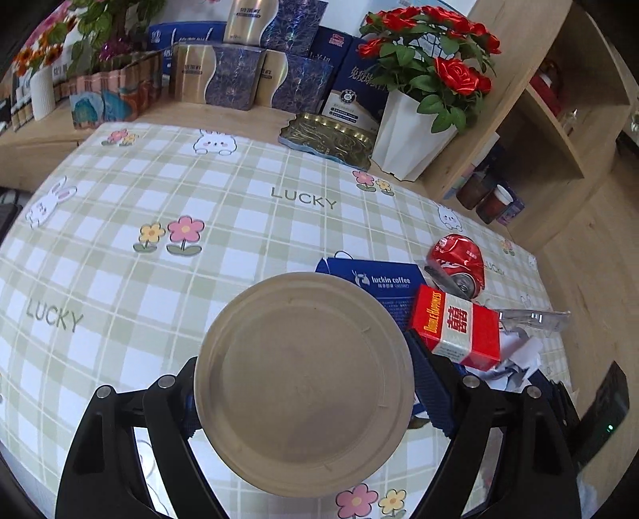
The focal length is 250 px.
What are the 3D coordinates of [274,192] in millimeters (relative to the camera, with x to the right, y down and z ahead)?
(-58, -96, 312)

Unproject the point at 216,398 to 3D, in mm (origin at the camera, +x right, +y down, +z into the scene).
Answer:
(-36, 47, 72)

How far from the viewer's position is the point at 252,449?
2.58 inches

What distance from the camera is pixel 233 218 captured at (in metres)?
0.27

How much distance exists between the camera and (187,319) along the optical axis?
18.8 centimetres

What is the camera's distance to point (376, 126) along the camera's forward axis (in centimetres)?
62.3

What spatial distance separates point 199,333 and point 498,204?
2.450 ft

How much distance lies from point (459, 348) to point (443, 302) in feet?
0.15

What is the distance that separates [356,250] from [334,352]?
0.22 meters

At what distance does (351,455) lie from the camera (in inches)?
2.70

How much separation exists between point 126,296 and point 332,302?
0.20 m

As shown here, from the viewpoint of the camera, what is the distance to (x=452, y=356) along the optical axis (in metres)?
0.17

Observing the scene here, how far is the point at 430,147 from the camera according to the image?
0.43 meters

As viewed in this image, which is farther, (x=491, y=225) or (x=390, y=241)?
(x=491, y=225)

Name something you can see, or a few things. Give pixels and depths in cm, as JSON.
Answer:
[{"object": "crushed red can", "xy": [459, 258], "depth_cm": 31.5}, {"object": "tan paper lid", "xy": [304, 383], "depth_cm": 8.1}, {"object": "blue box", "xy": [383, 280], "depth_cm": 22.8}, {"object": "checked tablecloth", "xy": [224, 200], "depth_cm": 27.7}, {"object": "red carton", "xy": [457, 329], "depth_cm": 17.2}]

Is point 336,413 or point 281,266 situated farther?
point 281,266

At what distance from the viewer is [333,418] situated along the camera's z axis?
7.6 centimetres

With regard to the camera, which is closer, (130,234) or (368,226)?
(130,234)
